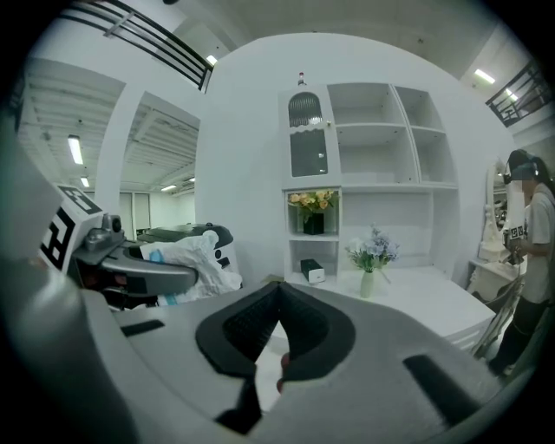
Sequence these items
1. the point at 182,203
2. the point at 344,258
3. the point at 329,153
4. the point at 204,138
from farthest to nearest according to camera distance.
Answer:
the point at 182,203 → the point at 204,138 → the point at 344,258 → the point at 329,153

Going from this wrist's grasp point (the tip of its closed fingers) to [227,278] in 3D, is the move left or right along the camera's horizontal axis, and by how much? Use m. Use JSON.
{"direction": "left", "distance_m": 0.060}

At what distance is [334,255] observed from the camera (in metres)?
0.823

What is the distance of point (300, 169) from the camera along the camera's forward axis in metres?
0.635

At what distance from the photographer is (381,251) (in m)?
0.408

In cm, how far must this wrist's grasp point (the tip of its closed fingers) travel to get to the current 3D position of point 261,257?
100.0

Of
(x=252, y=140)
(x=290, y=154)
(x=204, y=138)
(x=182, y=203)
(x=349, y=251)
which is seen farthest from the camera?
(x=182, y=203)

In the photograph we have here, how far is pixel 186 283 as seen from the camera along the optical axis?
0.119m

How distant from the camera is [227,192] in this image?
1158 mm

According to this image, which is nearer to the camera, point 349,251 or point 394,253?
point 394,253

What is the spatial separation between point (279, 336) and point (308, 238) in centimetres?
44.6

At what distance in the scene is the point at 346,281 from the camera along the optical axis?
0.642 m

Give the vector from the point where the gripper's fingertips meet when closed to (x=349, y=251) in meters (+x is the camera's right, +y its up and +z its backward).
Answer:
(0.314, -0.093, -0.412)

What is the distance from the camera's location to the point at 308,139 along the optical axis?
607 millimetres

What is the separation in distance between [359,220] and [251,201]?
821 millimetres

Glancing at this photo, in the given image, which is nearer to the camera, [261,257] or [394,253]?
[394,253]

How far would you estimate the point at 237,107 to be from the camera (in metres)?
1.062

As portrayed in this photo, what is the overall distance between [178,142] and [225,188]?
2.112 meters

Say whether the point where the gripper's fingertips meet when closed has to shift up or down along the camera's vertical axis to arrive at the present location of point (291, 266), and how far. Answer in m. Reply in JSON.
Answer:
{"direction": "down", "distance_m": 0.236}

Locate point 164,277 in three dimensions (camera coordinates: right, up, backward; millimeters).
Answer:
(-117, -60, -101)

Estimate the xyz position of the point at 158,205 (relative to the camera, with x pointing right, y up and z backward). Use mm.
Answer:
(-5758, 634, -4901)

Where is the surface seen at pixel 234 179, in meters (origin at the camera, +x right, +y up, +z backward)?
(-0.402, 0.347, -1.117)

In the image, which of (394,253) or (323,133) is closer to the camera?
(394,253)

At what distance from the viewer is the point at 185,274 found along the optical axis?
0.119 m

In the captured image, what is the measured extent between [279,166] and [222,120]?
91.7 centimetres

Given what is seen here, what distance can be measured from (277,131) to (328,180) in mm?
660

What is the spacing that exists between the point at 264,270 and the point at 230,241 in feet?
1.322
